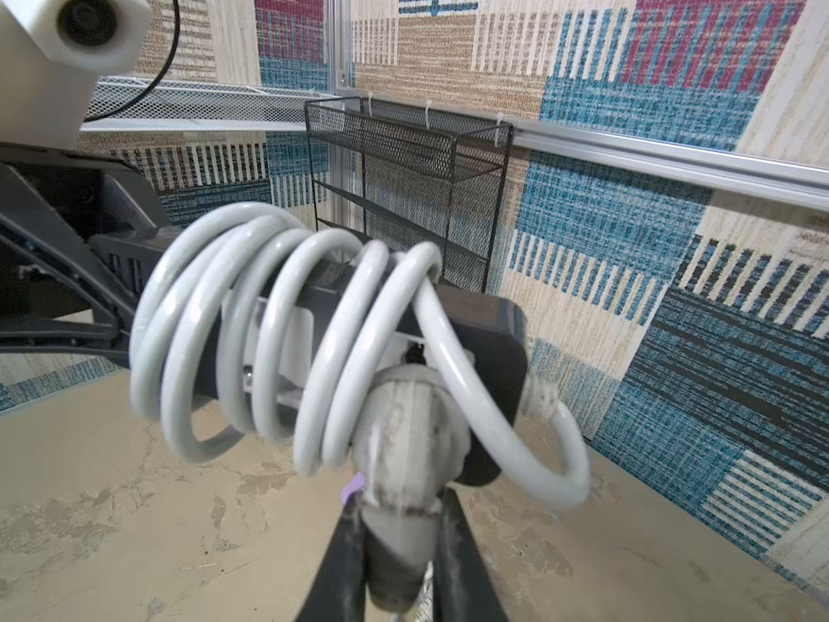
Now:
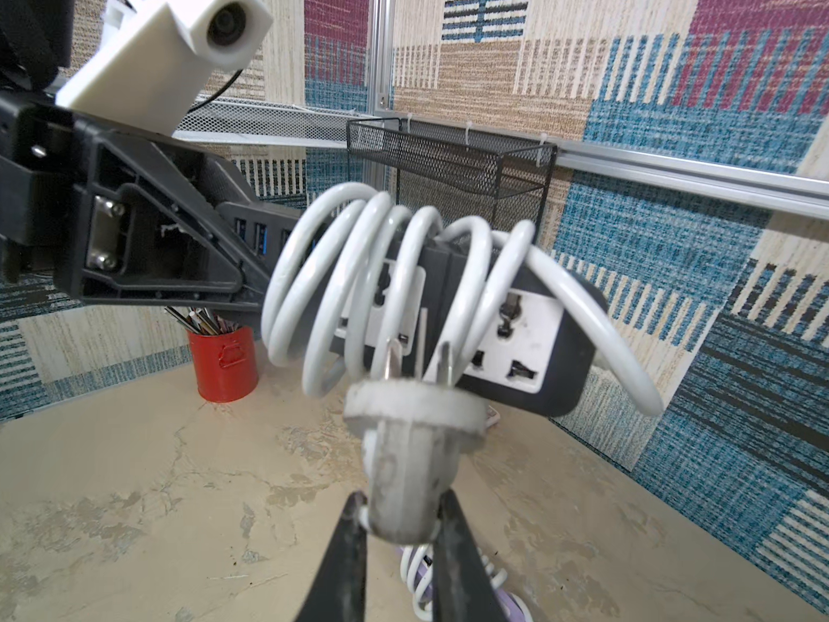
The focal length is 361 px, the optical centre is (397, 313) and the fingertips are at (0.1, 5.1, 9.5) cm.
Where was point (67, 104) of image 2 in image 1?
out of view
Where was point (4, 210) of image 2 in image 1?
out of view
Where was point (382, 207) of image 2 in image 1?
[253, 238]
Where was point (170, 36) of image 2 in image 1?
[18, 38]
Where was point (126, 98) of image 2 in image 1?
out of view
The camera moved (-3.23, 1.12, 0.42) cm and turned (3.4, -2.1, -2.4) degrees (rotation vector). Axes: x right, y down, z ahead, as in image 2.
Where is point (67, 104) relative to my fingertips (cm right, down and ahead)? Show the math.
Same point in image 1: out of view, so can't triangulate
Estimated depth: about 14.3 cm
Right of the camera: about -13.1 cm
Down from the camera: about -7.7 cm
Offset = (right, down, depth) - fingertips = (-13.1, -7.7, 14.3) - (0.1, 5.1, 9.5) = (-13.2, -12.8, 4.8) cm
Between the fingers? no
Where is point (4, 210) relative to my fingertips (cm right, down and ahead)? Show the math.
Same point in image 1: out of view, so can't triangulate
Estimated depth: about 13.0 cm
Right of the camera: about -14.2 cm
Down from the camera: about -3.4 cm
Offset = (right, down, depth) - fingertips = (-14.2, -3.4, 13.0) - (0.1, 5.1, 9.5) = (-14.3, -8.5, 3.5) cm
Between the fingers? no
